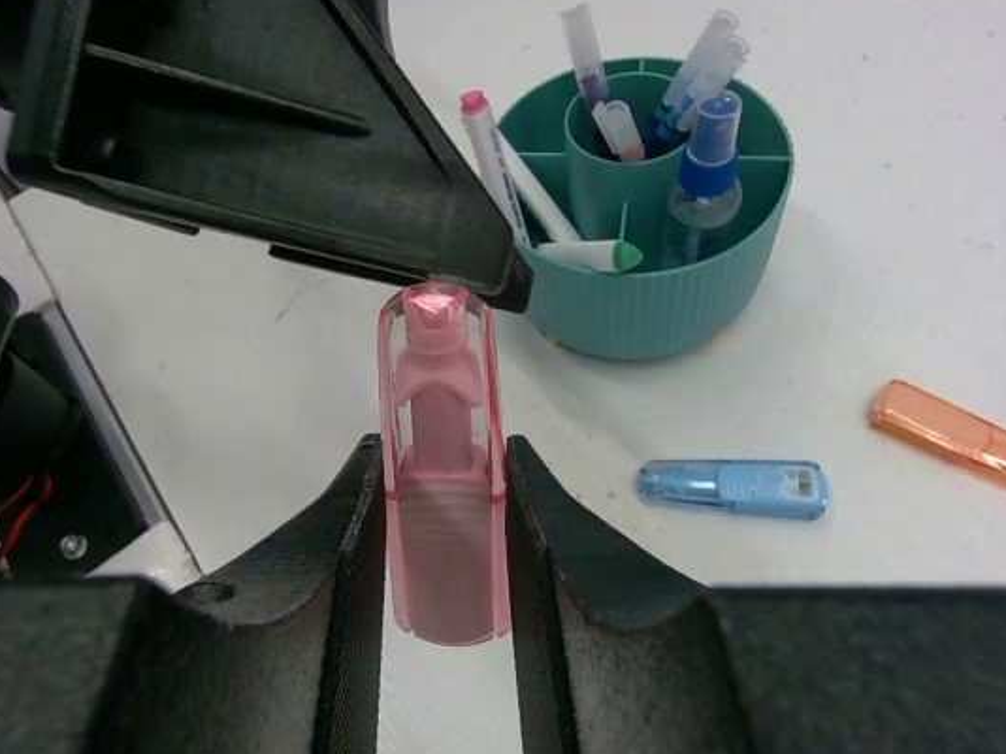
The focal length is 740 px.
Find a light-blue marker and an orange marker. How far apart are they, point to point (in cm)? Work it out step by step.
Light-blue marker: at (733, 487), depth ≈ 34.6 cm
Orange marker: at (954, 434), depth ≈ 34.1 cm
Gap across the image ≈ 10.5 cm
Depth gap = 34.6 - 34.1 = 0.5 cm
Distance = √(gap across the image² + depth gap²) = √(10.5² + 0.5²) = 10.5 cm
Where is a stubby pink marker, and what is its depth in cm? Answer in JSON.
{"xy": [445, 472], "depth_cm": 14.3}
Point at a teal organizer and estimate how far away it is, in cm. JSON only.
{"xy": [667, 311], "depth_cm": 34.4}
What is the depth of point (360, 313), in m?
0.46
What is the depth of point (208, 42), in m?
0.13
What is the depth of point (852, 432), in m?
0.36
